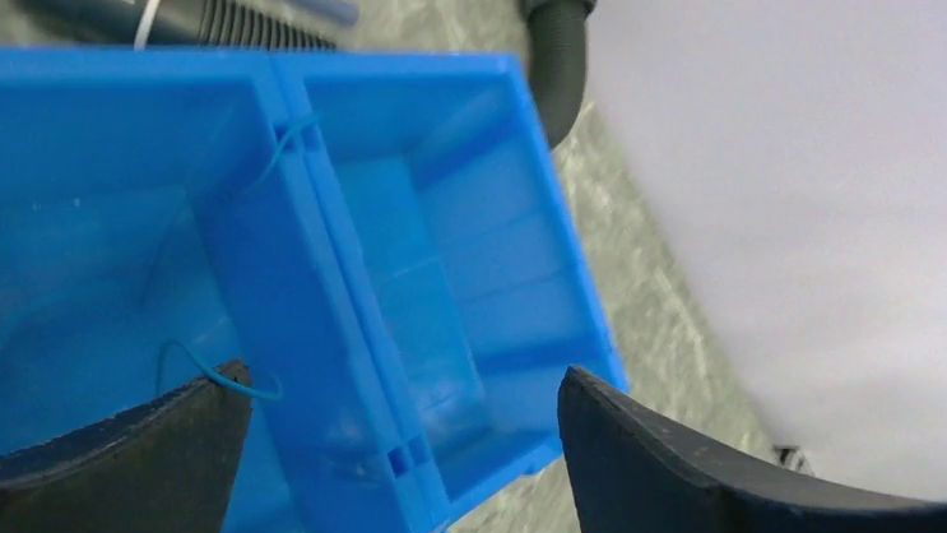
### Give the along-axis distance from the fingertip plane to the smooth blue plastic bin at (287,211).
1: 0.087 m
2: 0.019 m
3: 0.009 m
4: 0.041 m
1

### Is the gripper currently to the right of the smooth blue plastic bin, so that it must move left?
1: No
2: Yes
2

